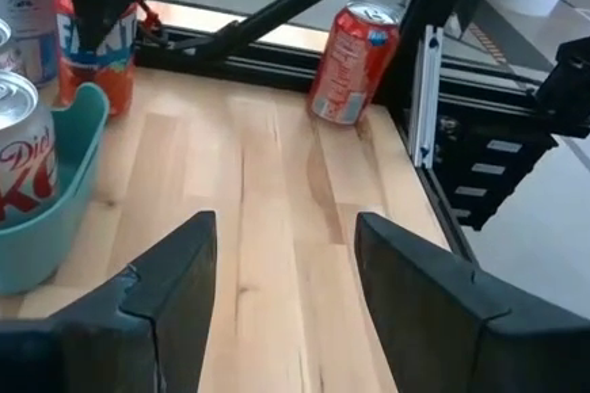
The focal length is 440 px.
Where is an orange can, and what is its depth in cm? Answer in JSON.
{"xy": [101, 67], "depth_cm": 37.4}
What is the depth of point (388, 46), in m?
0.418
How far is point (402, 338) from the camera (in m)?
0.082
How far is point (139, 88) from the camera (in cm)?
45.8
